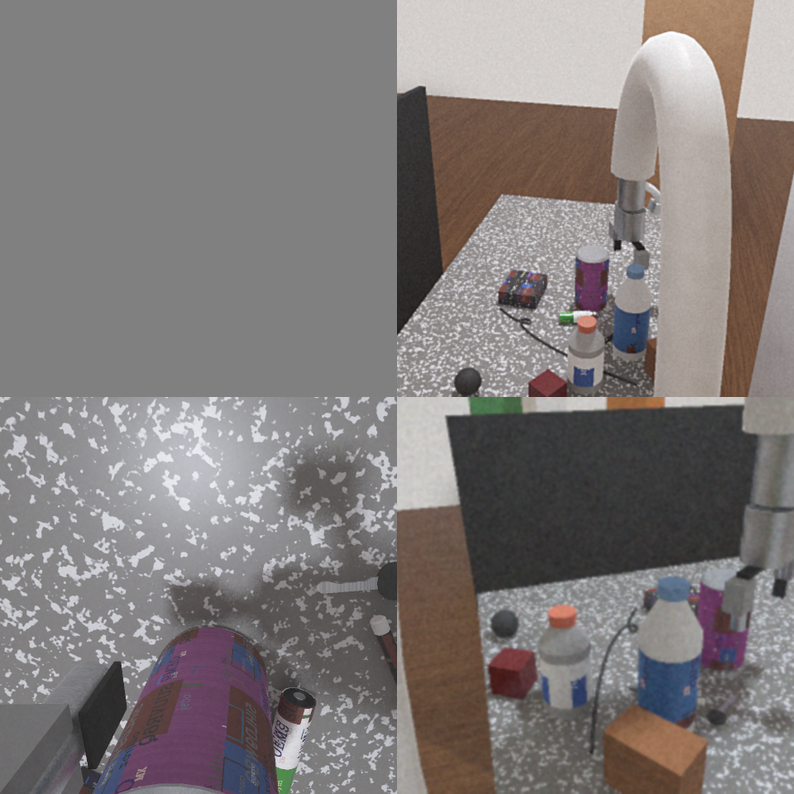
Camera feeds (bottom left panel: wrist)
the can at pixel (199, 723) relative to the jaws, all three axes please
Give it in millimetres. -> The three-part move needed to put the fingertips on the can at pixel (199, 723) is 27 mm to the left, 27 mm down and 18 mm forward.
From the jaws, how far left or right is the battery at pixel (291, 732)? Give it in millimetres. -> Seen from the wrist camera, the battery at pixel (291, 732) is offset from the fingertips by 15 mm to the right.
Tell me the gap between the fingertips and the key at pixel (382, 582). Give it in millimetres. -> Straight-line range from the fingertips to the key at pixel (382, 582): 123 mm.
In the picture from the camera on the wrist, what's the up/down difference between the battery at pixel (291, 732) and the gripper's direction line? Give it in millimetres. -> Looking through the wrist camera, the vertical separation between the gripper's forward line and the battery at pixel (291, 732) is 86 mm down.
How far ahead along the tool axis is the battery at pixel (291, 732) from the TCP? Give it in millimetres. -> Ignoring sideways offset, the battery at pixel (291, 732) is ahead of the fingertips along the approach axis by 87 mm.
